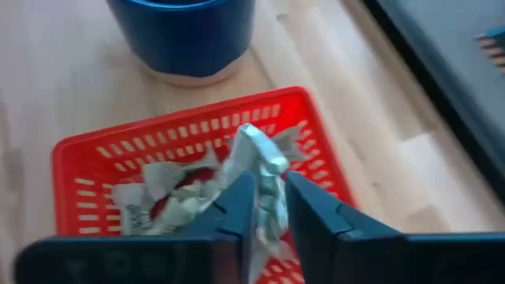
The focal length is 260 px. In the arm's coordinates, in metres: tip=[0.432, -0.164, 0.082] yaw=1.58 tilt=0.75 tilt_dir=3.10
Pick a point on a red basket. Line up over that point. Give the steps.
Red basket: pixel (100, 157)
Where the gripper would land: (270, 192)
Error right in the picture ≈ -0.102 m
Error up in the picture ≈ 0.025 m
Picture right, in the arm's axes = (cos(yaw), sin(yaw)) = (cos(1.58), sin(1.58)) = (-0.009, 1.000)
Picture up, in the arm's axes = (-sin(yaw), cos(yaw)) = (-1.000, -0.009)
Move = error right × picture right + error up × picture up = -0.102 × (-0.009, 1.000) + 0.025 × (-1.000, -0.009) = (-0.024, -0.102) m
New position = tip + move = (0.432, -0.164) + (-0.024, -0.102) = (0.408, -0.266) m
Length of the move = √((-0.024)² + (-0.102)²) = 0.105 m
Lined up to begin with (within 0.02 m)? 0.105 ≥ 0.02, so no
